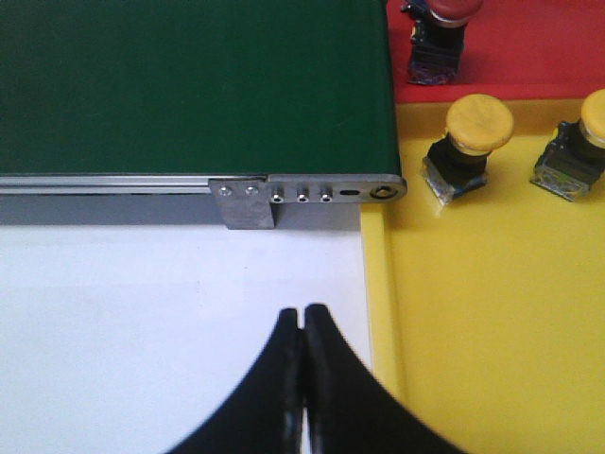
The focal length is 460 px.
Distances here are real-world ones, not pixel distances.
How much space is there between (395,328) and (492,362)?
2.50 inches

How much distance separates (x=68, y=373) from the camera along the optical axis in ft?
0.956

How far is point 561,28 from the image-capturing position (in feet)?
1.287

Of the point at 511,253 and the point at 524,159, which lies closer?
the point at 511,253

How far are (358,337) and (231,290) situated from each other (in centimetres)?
9.0

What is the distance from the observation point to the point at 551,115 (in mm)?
337

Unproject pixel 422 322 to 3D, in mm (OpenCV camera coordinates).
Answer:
(74, 67, 294)

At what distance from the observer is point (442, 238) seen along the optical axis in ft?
1.044

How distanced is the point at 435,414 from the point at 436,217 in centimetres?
12.8

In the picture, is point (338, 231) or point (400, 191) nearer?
point (400, 191)

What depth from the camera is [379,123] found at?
27.9 cm

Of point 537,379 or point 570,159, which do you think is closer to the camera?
point 537,379

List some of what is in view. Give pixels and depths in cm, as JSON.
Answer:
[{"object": "yellow tray", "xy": [492, 323], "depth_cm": 29.2}, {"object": "red-capped button", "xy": [441, 43], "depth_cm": 33.3}]

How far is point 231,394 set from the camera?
7.7cm

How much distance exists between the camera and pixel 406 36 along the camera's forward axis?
39.5cm

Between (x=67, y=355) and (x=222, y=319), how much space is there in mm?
99

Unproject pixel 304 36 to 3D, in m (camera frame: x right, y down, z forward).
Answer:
(-0.001, -0.121, 0.310)

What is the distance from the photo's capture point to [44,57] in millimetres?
308
